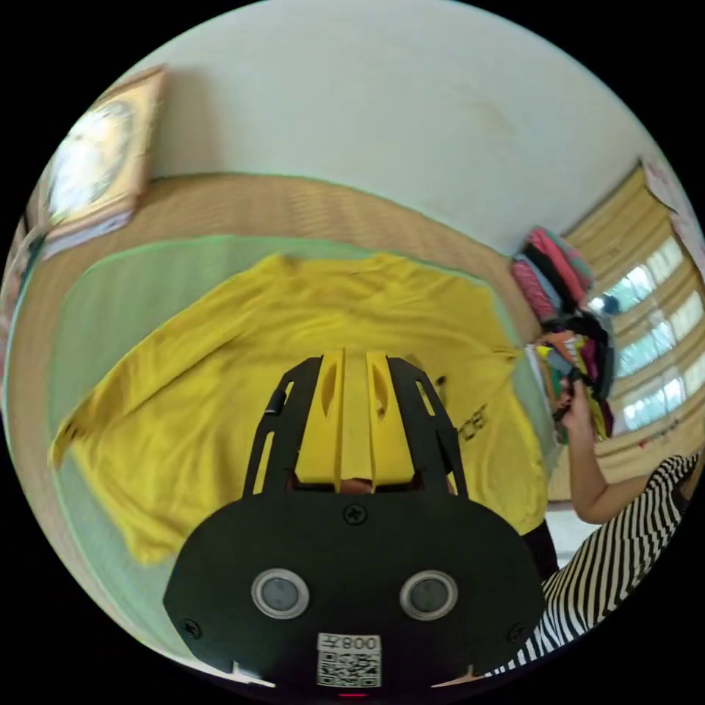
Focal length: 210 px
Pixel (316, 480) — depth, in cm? 6.0cm.
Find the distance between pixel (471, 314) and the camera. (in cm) 40.1cm.
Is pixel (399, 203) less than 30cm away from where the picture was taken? No.
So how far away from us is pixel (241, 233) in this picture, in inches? 9.8in.
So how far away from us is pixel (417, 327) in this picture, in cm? 30.6cm.
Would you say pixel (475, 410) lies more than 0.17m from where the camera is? Yes.
